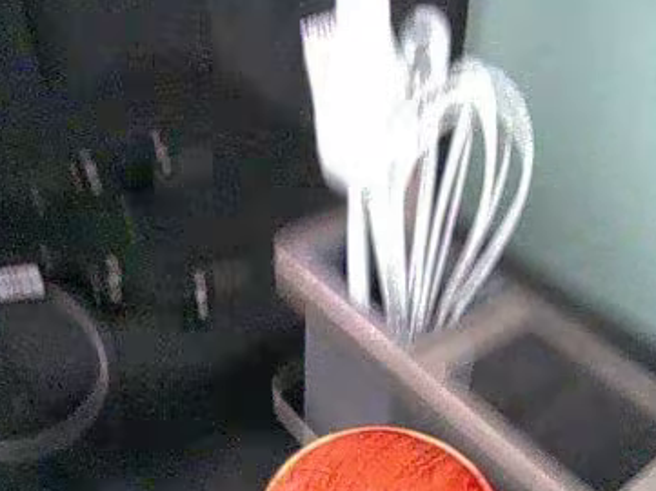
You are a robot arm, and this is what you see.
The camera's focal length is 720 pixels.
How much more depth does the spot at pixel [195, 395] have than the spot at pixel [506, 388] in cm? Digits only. 20.2
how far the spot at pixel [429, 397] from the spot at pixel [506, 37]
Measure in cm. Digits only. 72.5
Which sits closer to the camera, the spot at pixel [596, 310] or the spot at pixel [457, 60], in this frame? spot at pixel [596, 310]
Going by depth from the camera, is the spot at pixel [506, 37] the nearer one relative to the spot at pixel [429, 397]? No.
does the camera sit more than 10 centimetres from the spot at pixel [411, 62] Yes.
